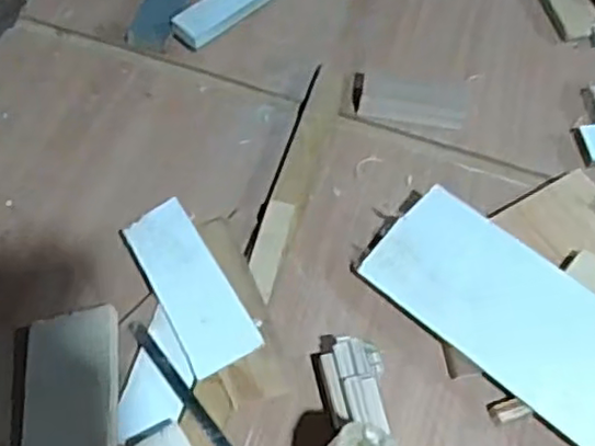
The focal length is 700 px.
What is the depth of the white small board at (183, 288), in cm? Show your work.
Endpoints: (151, 209), (233, 364)
Actual size ≈ 16.3 cm
Size in the image = √((233 - 151)² + (364 - 209)²) = 175 px
Depth = focal length × actual size / size in the image = 700 × 16.3 / 175 = 65.2 cm
